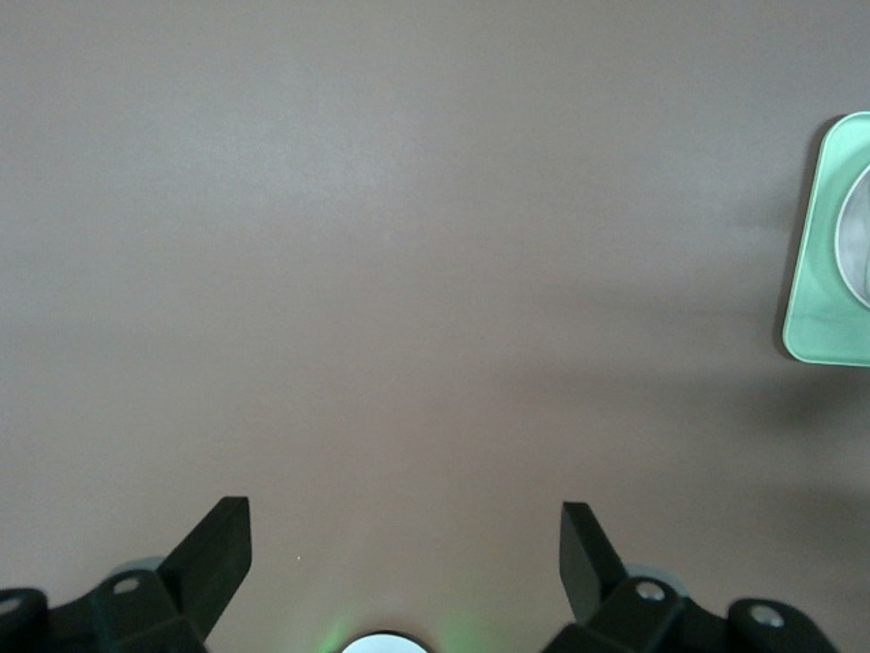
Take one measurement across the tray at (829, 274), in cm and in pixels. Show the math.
Actual span ≈ 24.9 cm
Edge pixels: (825, 134), (825, 363)
Span in pixels = 363 − 134 = 229 px
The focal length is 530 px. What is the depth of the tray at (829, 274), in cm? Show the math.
Distance from the camera = focal length × actual span / span in pixels = 530 × 24.9 / 229 = 57.6 cm
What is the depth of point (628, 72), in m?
0.549
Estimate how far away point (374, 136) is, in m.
0.574
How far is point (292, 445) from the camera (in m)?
0.651
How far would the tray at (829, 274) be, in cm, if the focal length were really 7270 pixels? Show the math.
Distance from the camera = focal length × actual span / span in pixels = 7270 × 24.9 / 229 = 790.5 cm
